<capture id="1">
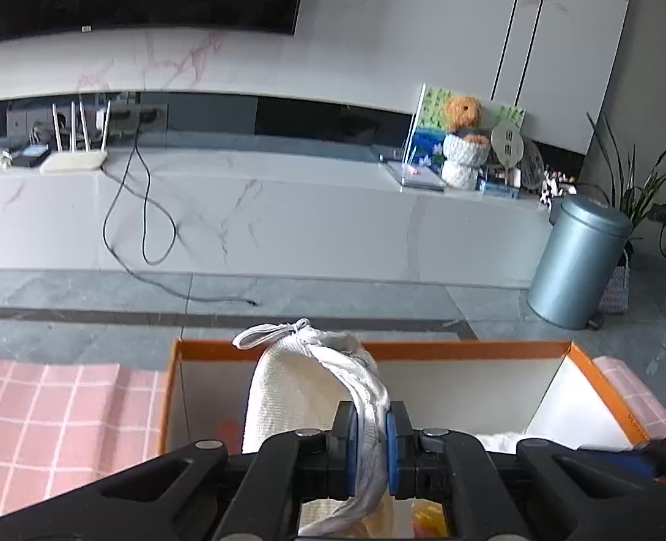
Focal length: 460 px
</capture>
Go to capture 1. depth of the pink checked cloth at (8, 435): 0.29 m
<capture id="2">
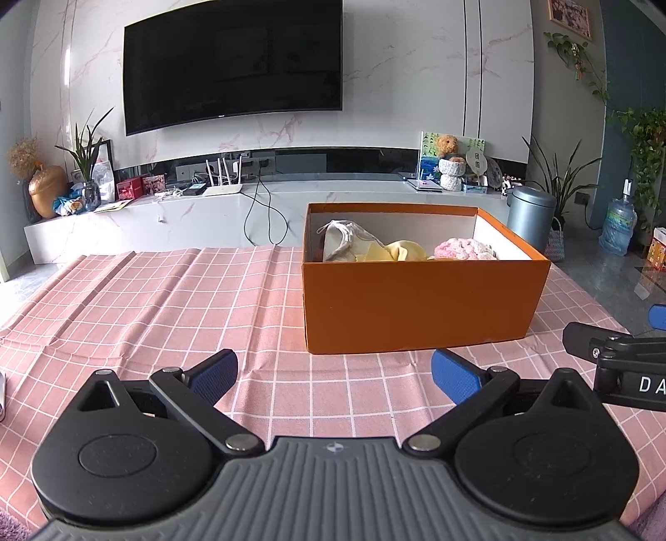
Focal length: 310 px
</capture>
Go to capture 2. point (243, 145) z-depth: 1.54 m
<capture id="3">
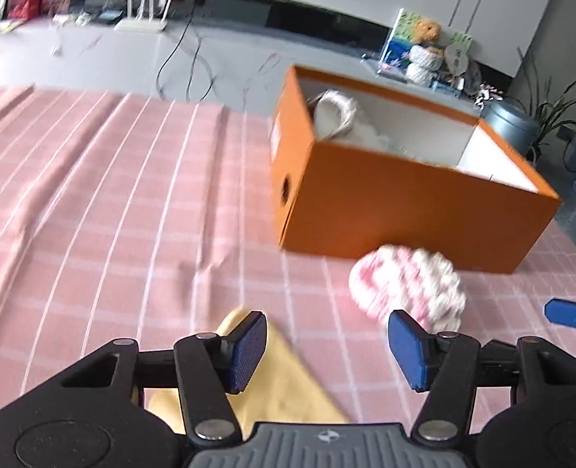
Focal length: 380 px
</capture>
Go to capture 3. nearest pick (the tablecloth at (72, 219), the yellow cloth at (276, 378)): The yellow cloth
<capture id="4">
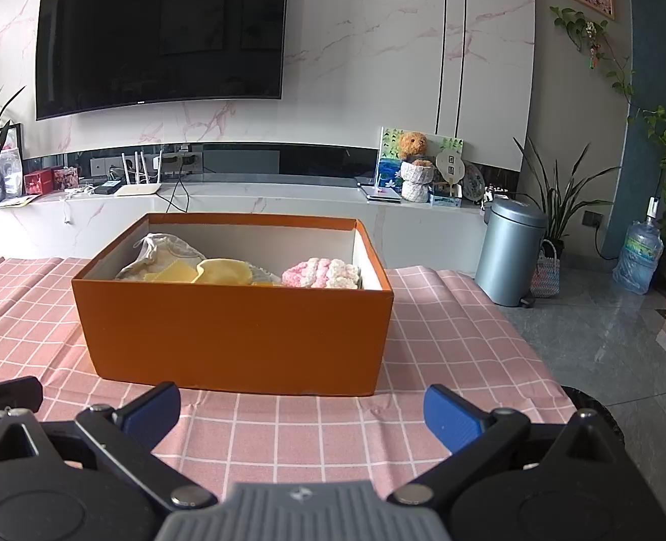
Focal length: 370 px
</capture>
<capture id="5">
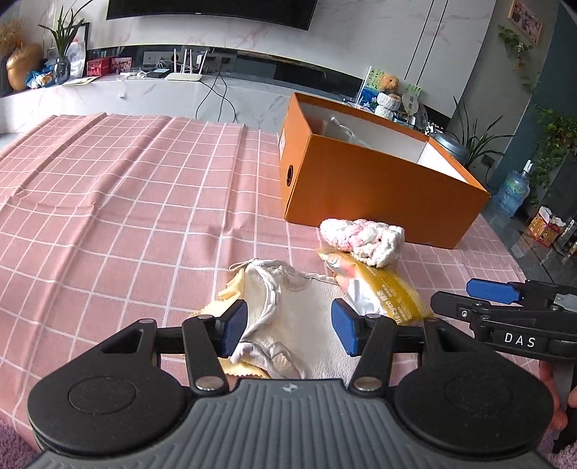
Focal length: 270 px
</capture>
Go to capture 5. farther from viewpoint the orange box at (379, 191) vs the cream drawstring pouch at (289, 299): The orange box
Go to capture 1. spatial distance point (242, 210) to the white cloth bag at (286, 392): 1.14 m
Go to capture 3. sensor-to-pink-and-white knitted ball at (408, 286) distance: 0.31 m
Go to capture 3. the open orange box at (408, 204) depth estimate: 0.32 m
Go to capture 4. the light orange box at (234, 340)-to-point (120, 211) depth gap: 1.08 m
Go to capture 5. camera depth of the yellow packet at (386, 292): 0.23 m
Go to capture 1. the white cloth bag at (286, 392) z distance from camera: 0.16 m
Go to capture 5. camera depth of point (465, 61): 1.25 m
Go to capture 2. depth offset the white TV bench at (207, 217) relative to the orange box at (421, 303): 1.13 m
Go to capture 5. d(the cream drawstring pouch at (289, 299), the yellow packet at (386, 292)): 0.09 m
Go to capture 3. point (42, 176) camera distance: 0.34 m
